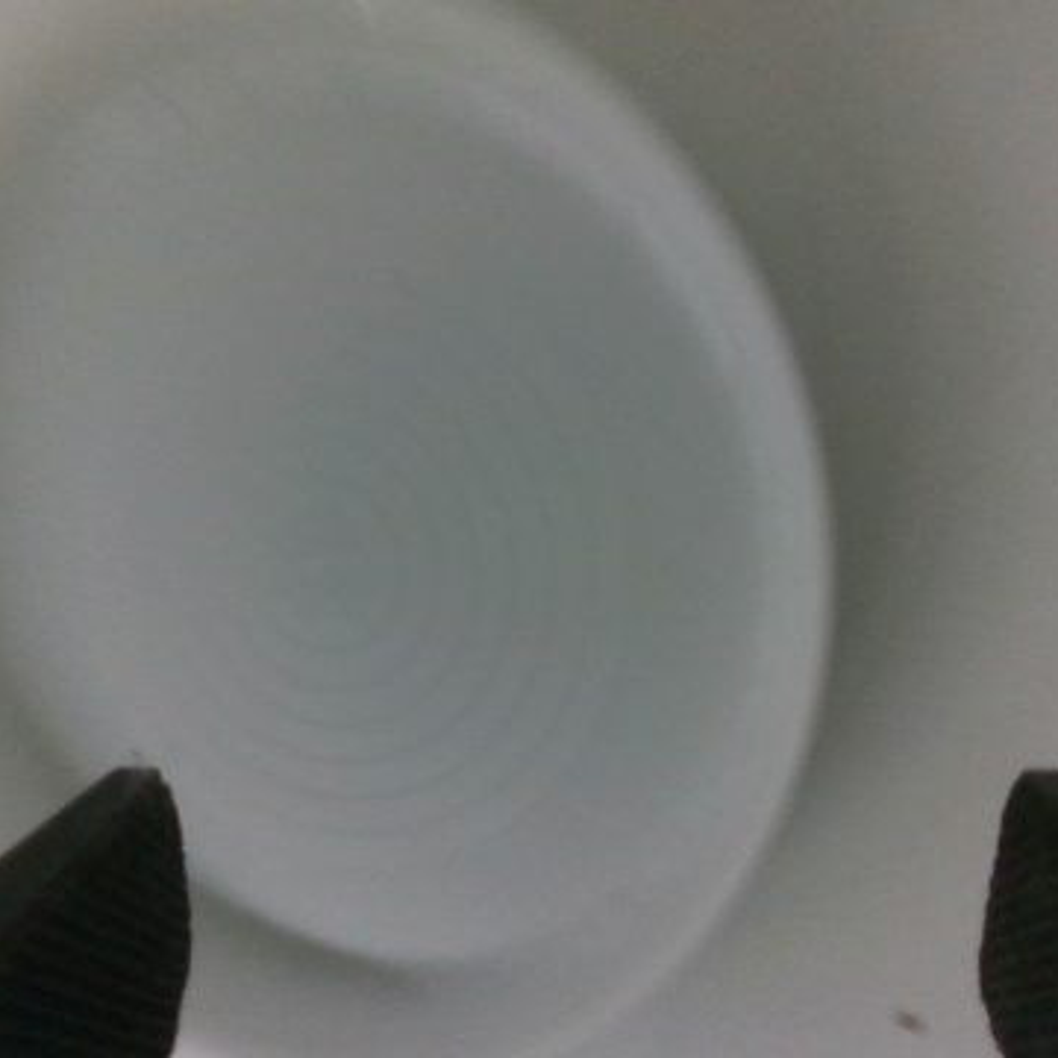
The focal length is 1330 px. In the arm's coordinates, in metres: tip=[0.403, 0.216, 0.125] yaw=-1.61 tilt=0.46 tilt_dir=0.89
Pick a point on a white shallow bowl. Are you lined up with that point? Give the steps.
White shallow bowl: pixel (351, 486)
Spot straight below the gripper: (809, 657)
Offset right in the image: about -0.085 m
Offset up in the image: about 0.028 m
Image right, in the arm's axes = (cos(yaw), sin(yaw)) = (cos(-1.61), sin(-1.61)) = (-0.039, -0.999)
Image up, in the arm's axes = (-sin(yaw), cos(yaw)) = (0.999, -0.039)
Move = offset right * image right + offset up * image up = -0.085 * (-0.039, -0.999) + 0.028 * (0.999, -0.039) = (0.031, 0.084) m
New position = tip + move = (0.403, 0.216) + (0.031, 0.084) = (0.434, 0.300) m
Distance to move = sqrt(0.031^2 + 0.084^2) = 0.090 m
Lined up (within 0.02 m)? 0.090 >= 0.02, so no
